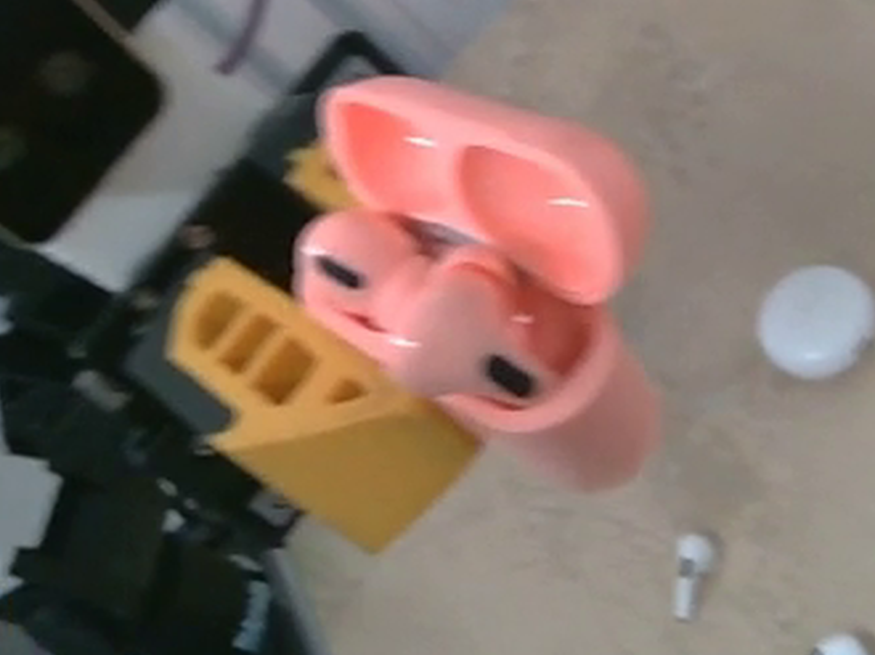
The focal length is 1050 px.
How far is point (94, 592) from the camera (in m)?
0.48
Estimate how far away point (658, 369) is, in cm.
48.9
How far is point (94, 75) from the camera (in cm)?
18.5
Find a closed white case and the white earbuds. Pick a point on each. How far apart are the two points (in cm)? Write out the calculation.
Closed white case: pixel (820, 319), depth ≈ 42.5 cm
White earbuds: pixel (696, 571), depth ≈ 41.1 cm
Gap in the image plane ≈ 11.1 cm
Depth gap = 42.5 - 41.1 = 1.4 cm
Total distance = √(gap in the image plane² + depth gap²) = √(11.1² + 1.4²) = 11.2 cm
